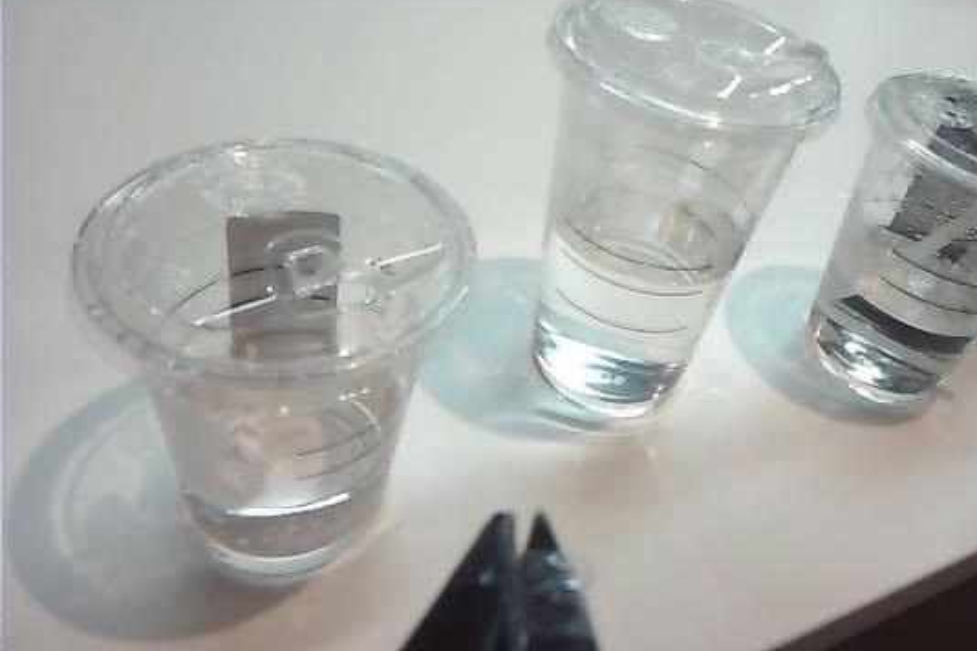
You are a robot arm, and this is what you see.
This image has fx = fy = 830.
**Question:** If this photo were rotated a quarter turn anticlockwise, which part would the medium coffee cup at (961, 233) end up in, bottom or top?
**Answer:** top

**Question:** To set a sponge in the opposite half of the image from the medium coffee cup at (961, 233), should the robot put it in the left or right half?
**Answer:** left

